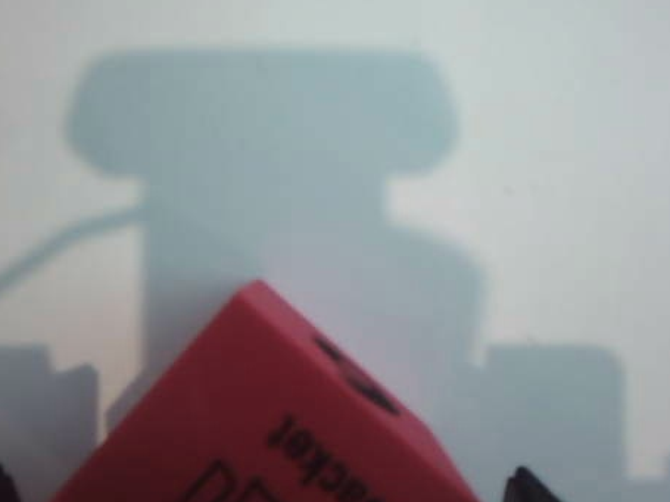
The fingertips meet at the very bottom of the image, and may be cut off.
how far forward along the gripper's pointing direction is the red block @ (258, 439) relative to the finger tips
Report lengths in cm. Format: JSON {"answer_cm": 0.5}
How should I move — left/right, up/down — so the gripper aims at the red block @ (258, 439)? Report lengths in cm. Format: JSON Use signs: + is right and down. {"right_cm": -0.1, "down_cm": -0.4}
